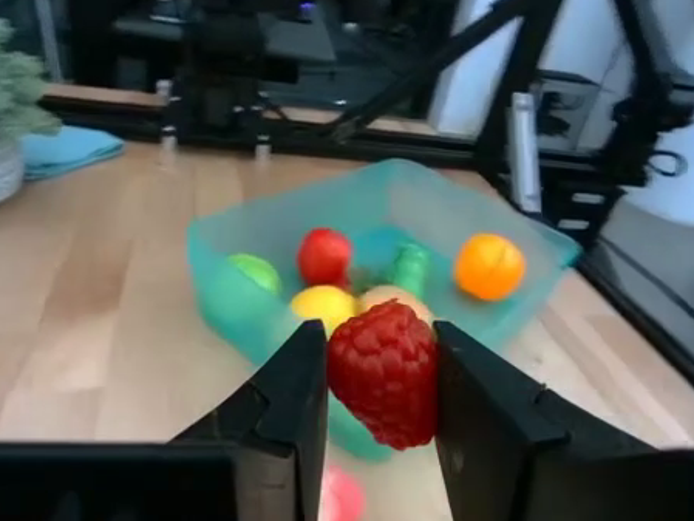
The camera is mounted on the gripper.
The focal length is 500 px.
What's the length of the vector from the orange fruit at pixel 490,263 to the strawberry at pixel 381,347?
=> 13.0 inches.
